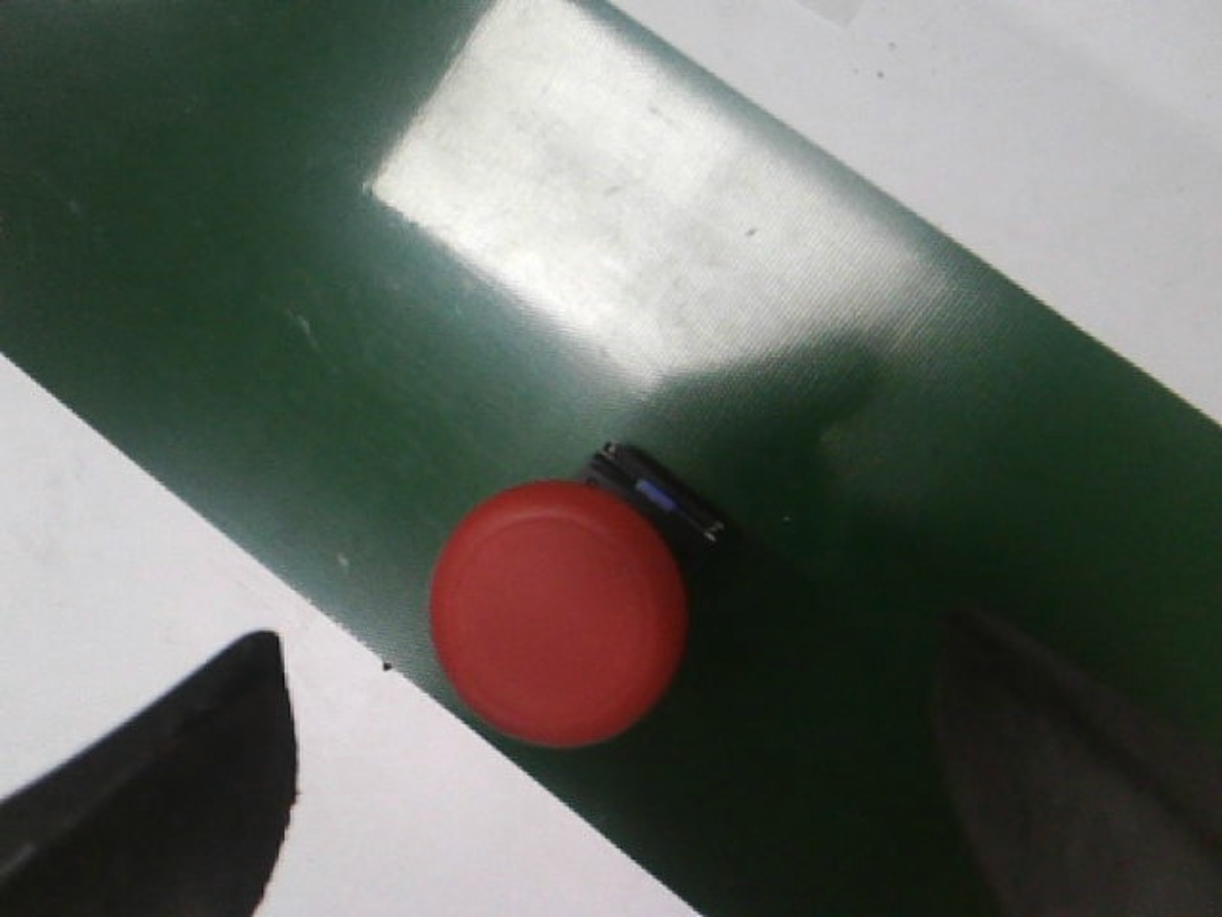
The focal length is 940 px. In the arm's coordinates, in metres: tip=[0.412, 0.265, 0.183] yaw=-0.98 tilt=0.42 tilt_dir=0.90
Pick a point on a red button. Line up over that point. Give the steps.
Red button: pixel (558, 587)
Where the gripper would land: (638, 678)
Gap right in the picture ≈ -0.010 m
Gap up in the picture ≈ 0.012 m
Picture right, in the arm's axes = (cos(yaw), sin(yaw)) = (cos(-0.98), sin(-0.98)) = (0.557, -0.830)
Picture up, in the arm's axes = (-sin(yaw), cos(yaw)) = (0.830, 0.557)
Move = gap right * picture right + gap up * picture up = -0.010 * (0.557, -0.830) + 0.012 * (0.830, 0.557) = (0.004, 0.015) m
Goal = tip + move = (0.412, 0.265) + (0.004, 0.015) = (0.416, 0.280) m
Length of the move = sqrt(0.004^2 + 0.015^2) = 0.016 m
Lined up already (within 0.02 m)? 0.016 < 0.02, so yes
